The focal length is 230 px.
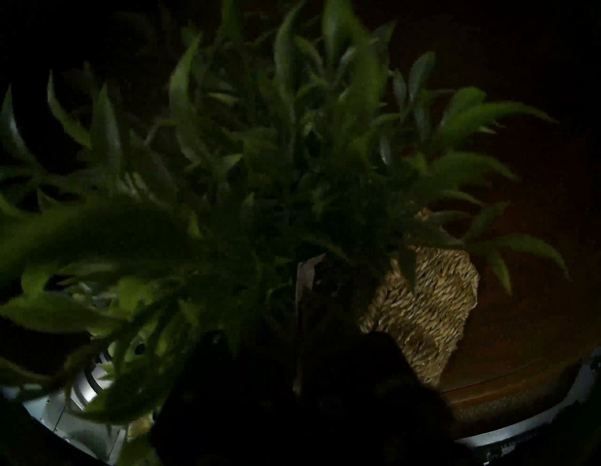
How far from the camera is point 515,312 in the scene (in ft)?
0.498

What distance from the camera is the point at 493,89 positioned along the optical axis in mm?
218

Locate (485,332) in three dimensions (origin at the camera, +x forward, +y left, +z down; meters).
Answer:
(0.166, -0.160, 0.087)

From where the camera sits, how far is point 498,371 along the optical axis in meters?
0.146

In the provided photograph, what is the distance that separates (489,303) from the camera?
0.562 ft

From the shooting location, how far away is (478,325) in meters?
0.173

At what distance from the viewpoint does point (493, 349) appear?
0.156 m

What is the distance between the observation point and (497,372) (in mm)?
147

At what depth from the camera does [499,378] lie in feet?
0.477

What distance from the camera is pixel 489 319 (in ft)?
0.548
